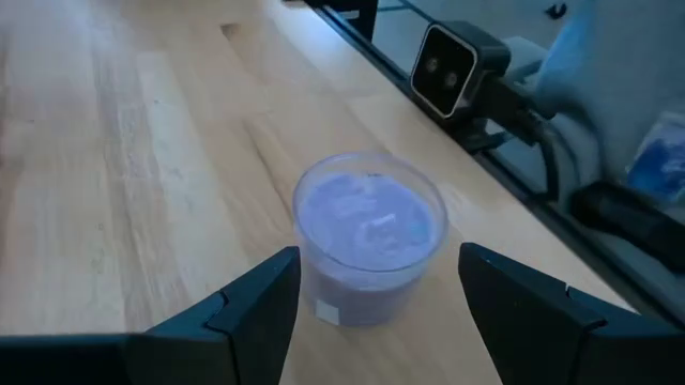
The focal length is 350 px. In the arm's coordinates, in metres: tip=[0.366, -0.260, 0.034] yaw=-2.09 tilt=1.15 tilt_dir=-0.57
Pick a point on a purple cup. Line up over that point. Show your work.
Purple cup: pixel (369, 248)
Where the gripper would land: (376, 261)
Error right in the image: about -0.002 m
Error up in the image: about 0.003 m
Image right, in the arm's axes = (cos(yaw), sin(yaw)) = (cos(-2.09), sin(-2.09)) = (-0.496, -0.868)
Image up, in the arm's axes = (-sin(yaw), cos(yaw)) = (0.868, -0.496)
Move = error right * image right + error up * image up = -0.002 * (-0.496, -0.868) + 0.003 * (0.868, -0.496) = (0.004, 0.000) m
Target = tip + move = (0.366, -0.260) + (0.004, 0.000) = (0.370, -0.260) m
Length of the move = sqrt(0.004^2 + 0.000^2) = 0.004 m
Lined up before moving (within 0.02 m)? 0.004 < 0.02, so yes
